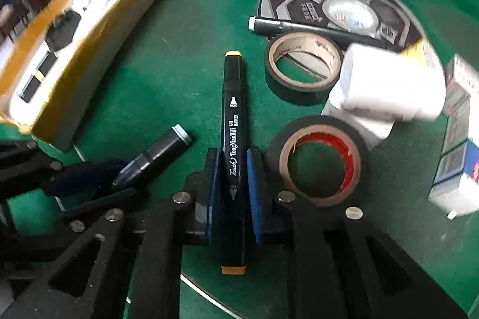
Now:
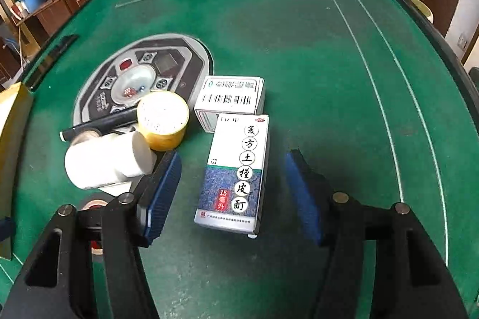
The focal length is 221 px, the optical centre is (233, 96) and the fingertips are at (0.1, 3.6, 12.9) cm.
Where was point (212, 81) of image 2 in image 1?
[459, 62]
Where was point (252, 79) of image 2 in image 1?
out of view
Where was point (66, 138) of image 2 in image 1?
[257, 29]
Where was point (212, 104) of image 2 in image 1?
[465, 84]
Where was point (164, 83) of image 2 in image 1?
[389, 33]
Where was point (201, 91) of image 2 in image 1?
[455, 67]
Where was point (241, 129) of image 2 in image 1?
out of view
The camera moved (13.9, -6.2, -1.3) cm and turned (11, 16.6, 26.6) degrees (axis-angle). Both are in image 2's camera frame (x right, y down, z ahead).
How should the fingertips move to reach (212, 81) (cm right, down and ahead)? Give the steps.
Match in image 1: (459, 62)
Lens distortion: too large to triangulate
Depth by eye ≈ 17.3 cm
Right of the camera = (x − centre x) × depth / focal length = (212 − 233) × 17.3 / 221 = -1.6 cm
Down from the camera = (y − centre y) × depth / focal length = (81 − 96) × 17.3 / 221 = -1.2 cm
From the fingertips = (right, down, depth) − fingertips = (-1.6, -1.2, 17.3) − (0.1, 3.6, 12.9) = (-1.7, -4.8, 4.4) cm
Would closing now pinch that exact spot? no
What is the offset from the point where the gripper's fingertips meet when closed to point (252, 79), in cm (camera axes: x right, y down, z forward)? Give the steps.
Match in image 1: out of view, so can't triangulate
Depth by eye ≈ 16.7 cm
Right of the camera = (x − centre x) × depth / focal length = (252 − 233) × 16.7 / 221 = 1.4 cm
Down from the camera = (y − centre y) × depth / focal length = (79 − 96) × 16.7 / 221 = -1.3 cm
From the fingertips = (right, down, depth) − fingertips = (1.4, -1.3, 16.7) − (0.1, 3.6, 12.9) = (1.3, -4.9, 3.8) cm
Would closing now pinch that exact spot? no
